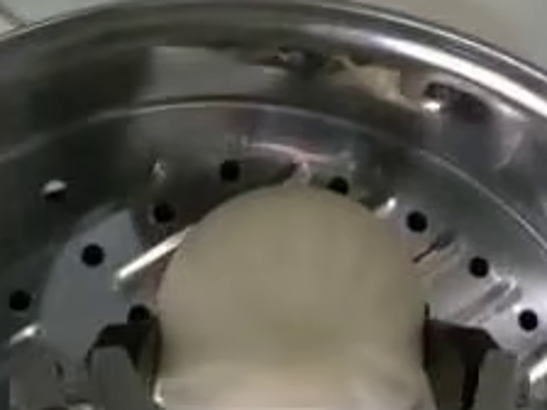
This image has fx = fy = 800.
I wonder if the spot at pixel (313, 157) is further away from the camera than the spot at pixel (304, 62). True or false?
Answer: True
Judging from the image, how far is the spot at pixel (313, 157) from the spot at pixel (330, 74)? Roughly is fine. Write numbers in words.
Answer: Four centimetres
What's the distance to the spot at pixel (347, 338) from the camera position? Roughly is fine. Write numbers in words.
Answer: Twenty-two centimetres
